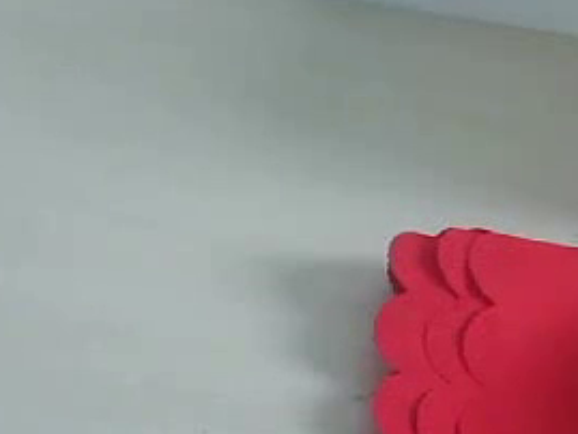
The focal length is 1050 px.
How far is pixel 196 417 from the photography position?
358 millimetres

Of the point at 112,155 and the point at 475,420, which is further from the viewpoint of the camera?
the point at 112,155

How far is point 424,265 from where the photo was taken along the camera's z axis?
411 mm

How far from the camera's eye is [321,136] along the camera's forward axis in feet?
1.706

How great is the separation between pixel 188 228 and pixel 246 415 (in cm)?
11.1

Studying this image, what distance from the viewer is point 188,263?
1.405ft

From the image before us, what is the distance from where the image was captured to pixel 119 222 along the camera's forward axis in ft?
1.473

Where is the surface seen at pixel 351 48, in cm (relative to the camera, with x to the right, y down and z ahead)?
(3.6, -9.6, 60.5)

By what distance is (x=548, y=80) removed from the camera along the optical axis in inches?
23.27

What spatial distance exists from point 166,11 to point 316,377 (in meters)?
0.313

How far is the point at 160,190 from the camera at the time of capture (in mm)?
471

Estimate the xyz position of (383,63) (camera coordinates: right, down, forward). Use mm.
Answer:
(53, -86, 592)

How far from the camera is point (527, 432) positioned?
1.125 feet

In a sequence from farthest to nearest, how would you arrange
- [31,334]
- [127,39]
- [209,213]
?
1. [127,39]
2. [209,213]
3. [31,334]

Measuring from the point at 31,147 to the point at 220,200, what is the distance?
0.300ft

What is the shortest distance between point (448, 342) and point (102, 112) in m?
0.227

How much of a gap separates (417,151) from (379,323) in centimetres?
15.4

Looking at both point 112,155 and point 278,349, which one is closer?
point 278,349

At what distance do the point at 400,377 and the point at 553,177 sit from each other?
0.612 feet

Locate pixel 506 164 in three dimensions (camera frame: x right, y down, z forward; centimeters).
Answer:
(10.6, -2.6, 51.1)

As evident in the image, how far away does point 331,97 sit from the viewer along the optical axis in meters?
0.554

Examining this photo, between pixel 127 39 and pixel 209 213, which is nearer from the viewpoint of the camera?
pixel 209 213

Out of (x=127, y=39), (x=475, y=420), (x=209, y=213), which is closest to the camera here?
(x=475, y=420)
